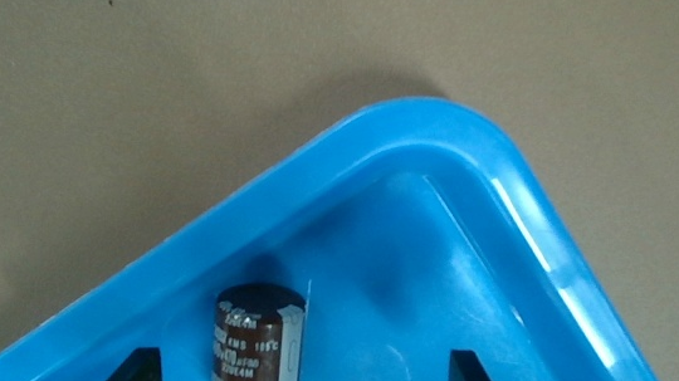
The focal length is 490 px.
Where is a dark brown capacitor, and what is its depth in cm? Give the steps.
Pixel: (258, 365)
Opposite edges: (213, 364), (299, 370)
Size in pixels = √((299 - 213)² + (370 - 364)²) = 86 px
Real size ≈ 2.7 cm
Depth = focal length · real size / size in pixels = 490 · 2.7 / 86 = 15.4 cm
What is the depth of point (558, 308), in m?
0.144
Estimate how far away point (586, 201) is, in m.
0.169
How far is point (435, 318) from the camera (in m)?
0.175
